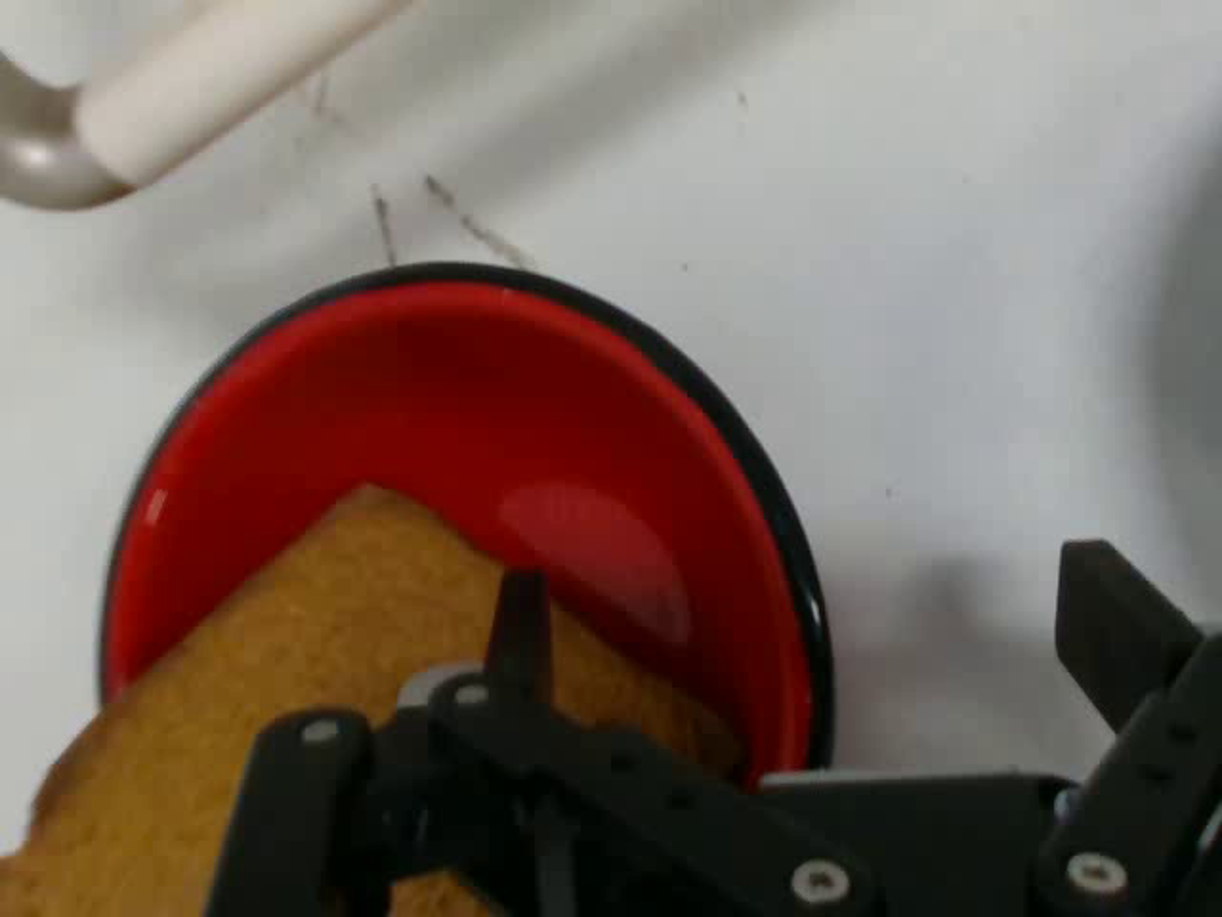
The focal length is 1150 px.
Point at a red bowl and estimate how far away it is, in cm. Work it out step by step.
Position in the image: (489, 392)
Opposite edges: (146, 464), (806, 544)
Size in the image = √((806 - 146)² + (544 - 464)²) = 665 px
Actual size ≈ 13.4 cm
Distance from the camera = focal length · actual size / size in the image = 1150 · 13.4 / 665 = 23.2 cm
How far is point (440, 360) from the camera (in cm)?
24.0
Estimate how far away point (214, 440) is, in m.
0.239
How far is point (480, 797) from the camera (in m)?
0.130
